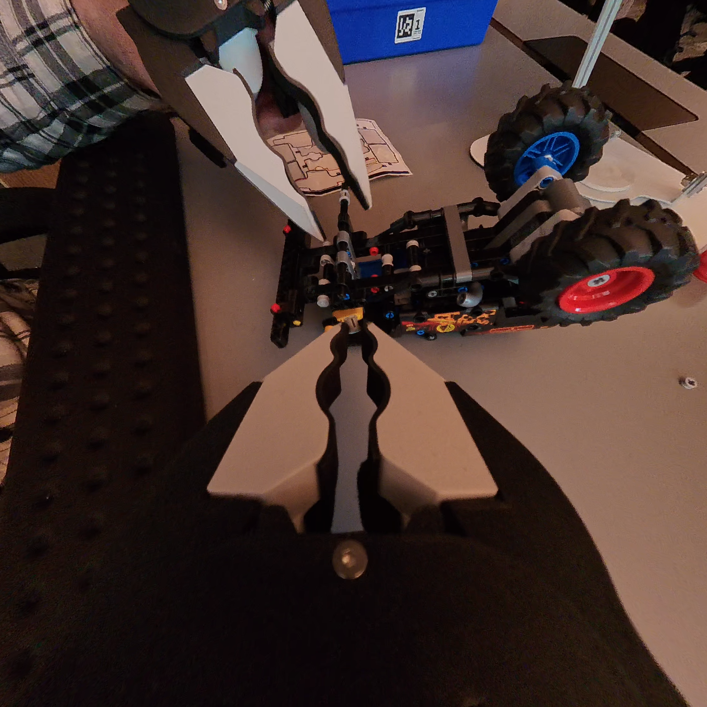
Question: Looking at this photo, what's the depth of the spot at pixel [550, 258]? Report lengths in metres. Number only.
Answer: 0.122

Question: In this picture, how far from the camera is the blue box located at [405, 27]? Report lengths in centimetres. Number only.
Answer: 39.4

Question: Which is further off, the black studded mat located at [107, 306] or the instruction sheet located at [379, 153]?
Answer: instruction sheet

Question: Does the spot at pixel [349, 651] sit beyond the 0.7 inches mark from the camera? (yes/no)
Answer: yes

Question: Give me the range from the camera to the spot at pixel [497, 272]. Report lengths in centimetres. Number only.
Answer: 15.0

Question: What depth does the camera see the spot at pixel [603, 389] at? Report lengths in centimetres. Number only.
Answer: 20.4

